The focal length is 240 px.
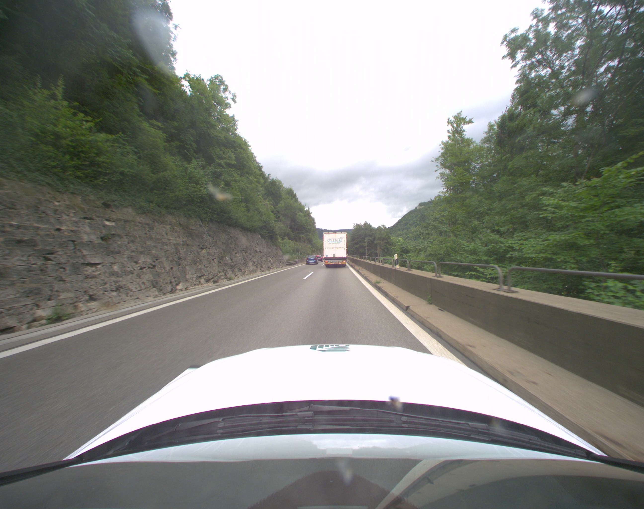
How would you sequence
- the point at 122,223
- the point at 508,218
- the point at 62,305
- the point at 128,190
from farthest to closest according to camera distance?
1. the point at 508,218
2. the point at 128,190
3. the point at 122,223
4. the point at 62,305

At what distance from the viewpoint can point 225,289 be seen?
1107cm

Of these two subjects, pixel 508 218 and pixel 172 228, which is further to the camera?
pixel 508 218

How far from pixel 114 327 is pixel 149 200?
7147 mm

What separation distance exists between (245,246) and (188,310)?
13.7 meters

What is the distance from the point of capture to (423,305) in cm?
632

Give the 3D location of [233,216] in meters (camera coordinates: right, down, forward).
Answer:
(-7.09, -2.73, 18.35)

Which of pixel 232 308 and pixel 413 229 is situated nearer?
pixel 232 308

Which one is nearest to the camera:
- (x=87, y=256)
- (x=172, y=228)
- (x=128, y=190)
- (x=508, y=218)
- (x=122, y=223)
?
(x=87, y=256)

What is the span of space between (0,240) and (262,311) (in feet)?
19.4

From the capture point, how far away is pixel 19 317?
514cm

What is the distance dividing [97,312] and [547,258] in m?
14.0

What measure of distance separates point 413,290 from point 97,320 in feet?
28.4

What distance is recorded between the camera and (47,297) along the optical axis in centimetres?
581

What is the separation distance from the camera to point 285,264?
32.2 metres

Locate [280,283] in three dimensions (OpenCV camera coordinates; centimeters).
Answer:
(-250, 162, 1301)

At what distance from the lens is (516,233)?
1348 centimetres

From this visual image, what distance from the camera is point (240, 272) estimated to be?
676 inches

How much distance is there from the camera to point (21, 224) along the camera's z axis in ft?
19.2

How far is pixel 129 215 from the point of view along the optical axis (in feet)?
30.3

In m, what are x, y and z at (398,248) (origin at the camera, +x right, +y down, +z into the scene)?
(8.69, -0.49, 29.24)

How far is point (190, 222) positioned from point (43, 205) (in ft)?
20.9

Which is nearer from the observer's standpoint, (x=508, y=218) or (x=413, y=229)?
(x=508, y=218)
